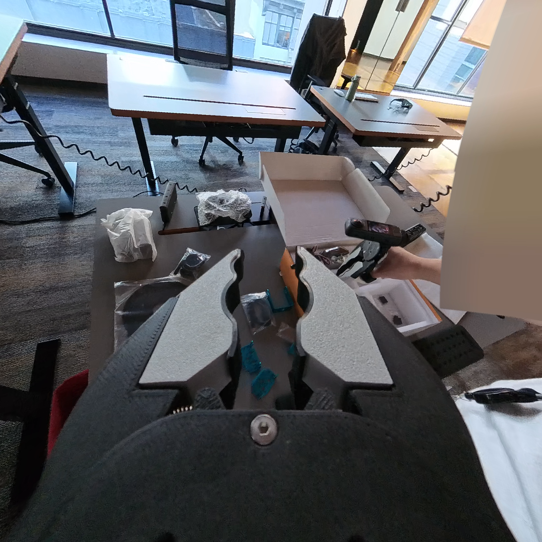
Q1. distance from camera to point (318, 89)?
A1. 1.91 meters

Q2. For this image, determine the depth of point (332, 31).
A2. 2.28 meters

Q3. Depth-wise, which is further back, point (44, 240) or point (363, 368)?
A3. Point (44, 240)

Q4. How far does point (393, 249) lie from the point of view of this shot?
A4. 0.50 meters

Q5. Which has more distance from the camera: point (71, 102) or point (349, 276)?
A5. Point (71, 102)

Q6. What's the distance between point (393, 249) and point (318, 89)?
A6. 2.05 meters

